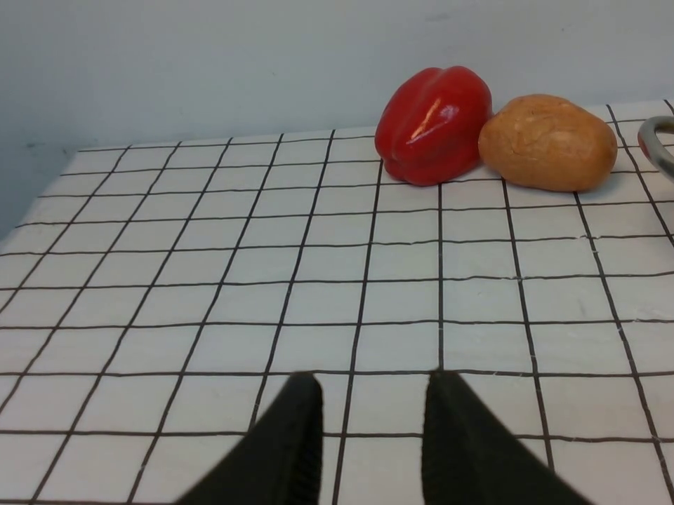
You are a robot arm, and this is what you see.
the spot at [460, 480] distance from viewpoint - 3.3 in
viewer distance to the spot at [436, 111] - 17.8 in
the spot at [184, 421] depth - 12.7 in
the spot at [552, 39] depth estimate - 20.2 in
camera depth of the spot at [123, 52] - 21.7 in
straight-line distance the spot at [123, 52] to the spot at [184, 421] - 14.1 in
the spot at [140, 83] z-depth - 22.4 in
the spot at [615, 467] distance to camera - 10.6 in
